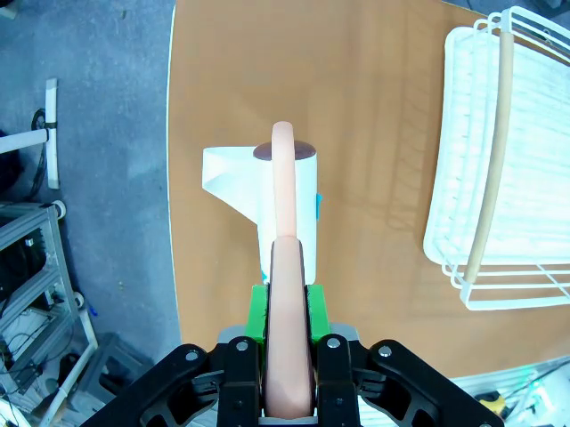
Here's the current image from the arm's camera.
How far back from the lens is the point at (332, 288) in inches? 17.0 in
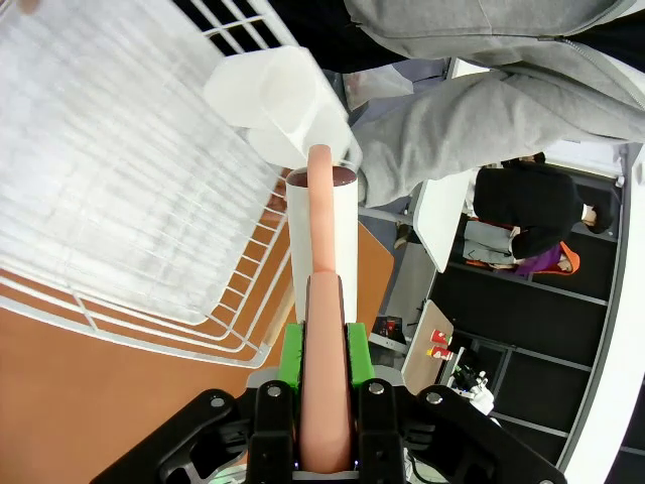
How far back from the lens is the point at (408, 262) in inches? 151.4 in
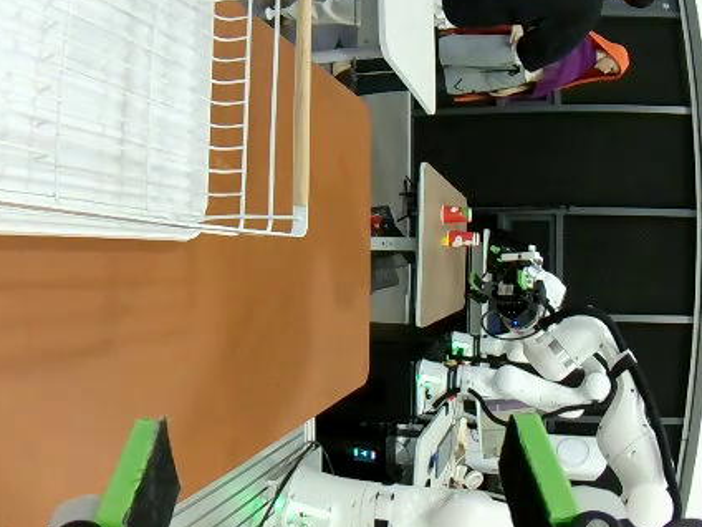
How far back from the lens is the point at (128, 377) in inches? 20.7 in
